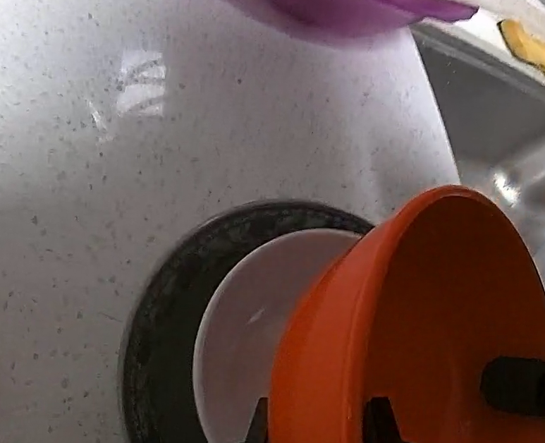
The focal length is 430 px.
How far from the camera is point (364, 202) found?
310 mm

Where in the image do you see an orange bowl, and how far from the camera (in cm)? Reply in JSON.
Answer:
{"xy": [409, 372], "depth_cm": 15.4}

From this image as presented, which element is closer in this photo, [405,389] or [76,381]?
[405,389]

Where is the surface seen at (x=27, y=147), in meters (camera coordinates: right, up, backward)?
(-0.145, 0.050, -0.226)

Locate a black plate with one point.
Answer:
(170, 301)

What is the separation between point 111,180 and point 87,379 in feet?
0.36

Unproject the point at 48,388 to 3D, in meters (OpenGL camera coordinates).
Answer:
(-0.115, -0.076, -0.185)

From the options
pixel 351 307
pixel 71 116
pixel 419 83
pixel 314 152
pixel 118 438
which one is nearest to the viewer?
pixel 351 307

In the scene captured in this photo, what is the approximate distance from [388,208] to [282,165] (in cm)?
8.8

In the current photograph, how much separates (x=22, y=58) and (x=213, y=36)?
0.465ft

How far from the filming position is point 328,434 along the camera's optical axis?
7.3 centimetres

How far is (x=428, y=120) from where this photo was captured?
15.11 inches

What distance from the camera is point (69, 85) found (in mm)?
251

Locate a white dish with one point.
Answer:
(247, 309)

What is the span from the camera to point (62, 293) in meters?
0.21

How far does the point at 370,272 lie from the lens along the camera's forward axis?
0.287 feet

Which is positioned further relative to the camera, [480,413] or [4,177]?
[4,177]

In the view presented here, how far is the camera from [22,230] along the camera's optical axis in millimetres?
209

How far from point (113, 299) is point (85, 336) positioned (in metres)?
0.03

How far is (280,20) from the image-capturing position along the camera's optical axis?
0.35 meters
